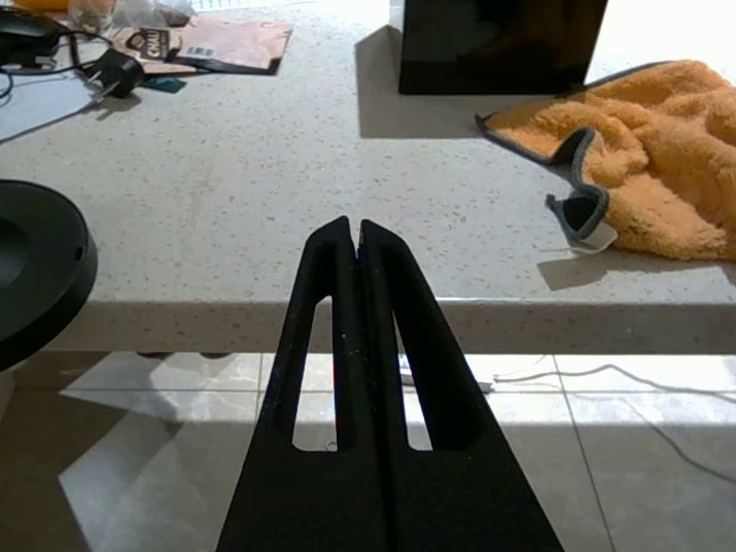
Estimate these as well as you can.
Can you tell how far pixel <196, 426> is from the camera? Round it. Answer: 131 cm.
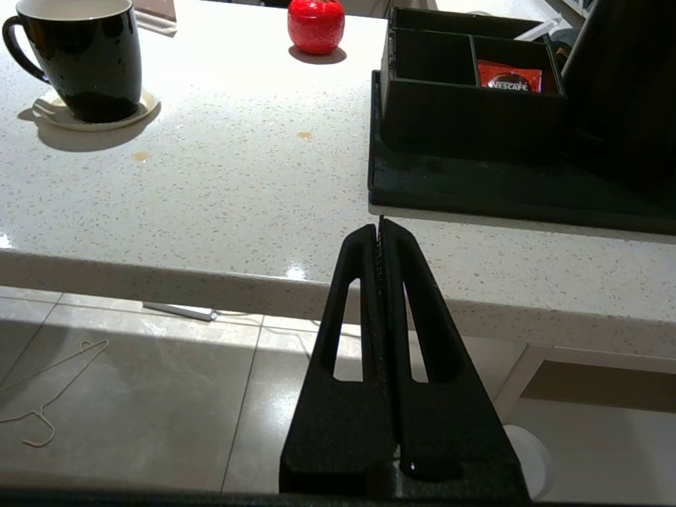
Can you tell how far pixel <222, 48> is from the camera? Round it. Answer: 58 cm.
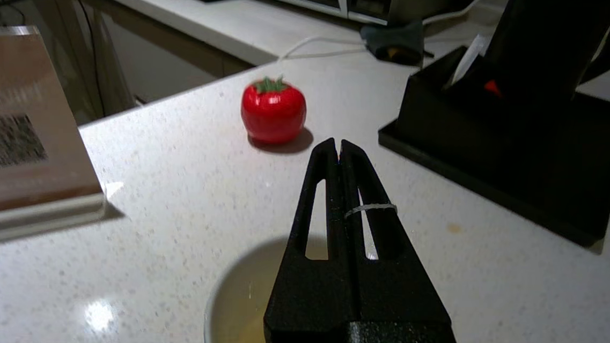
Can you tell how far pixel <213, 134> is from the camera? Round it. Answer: 43 cm.
